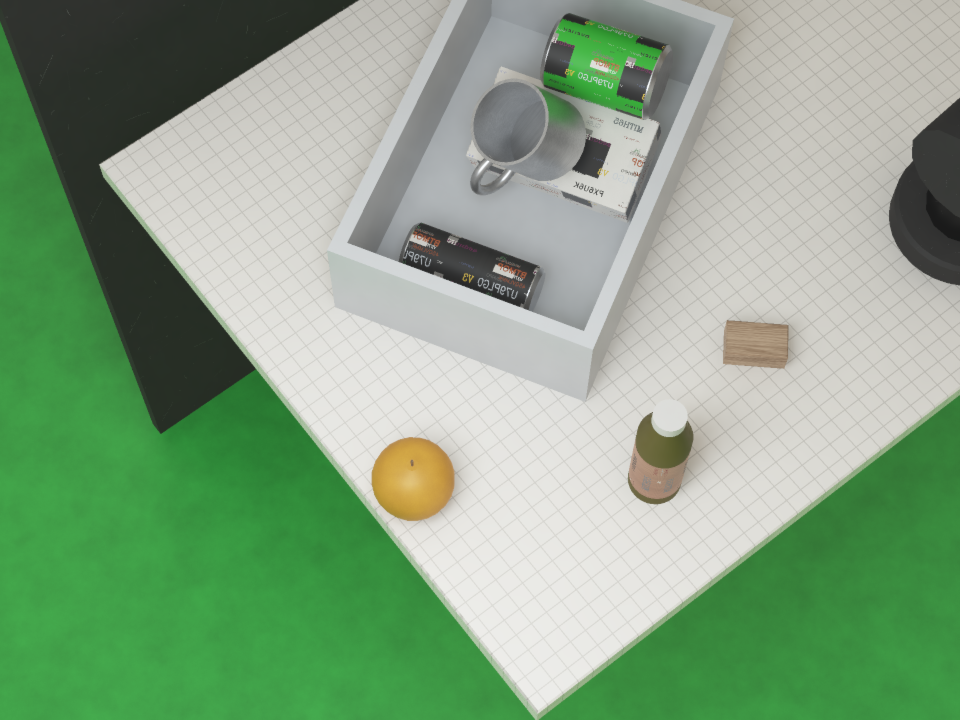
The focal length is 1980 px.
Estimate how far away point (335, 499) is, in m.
2.801
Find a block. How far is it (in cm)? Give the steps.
Pixel: (755, 344)
Edge pixels: (724, 342), (787, 346)
Span in pixels = √((787 − 724)² + (346 − 342)²) = 63 px
Physical span ≈ 5.9 cm
Depth = focal length × physical span / span in pixels = 1980 × 5.9 / 63 = 185.4 cm
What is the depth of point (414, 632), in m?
2.723
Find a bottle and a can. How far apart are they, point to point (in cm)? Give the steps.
Bottle: pixel (660, 453), depth ≈ 173.4 cm
Can: pixel (606, 66), depth ≈ 185.3 cm
Difference across the image ≈ 35.8 cm
Depth difference = 185.3 − 173.4 = 11.9 cm
Distance = √(difference across the image² + depth difference²) = √(35.8² + 11.9²) = 37.7 cm
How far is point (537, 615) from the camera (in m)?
1.795
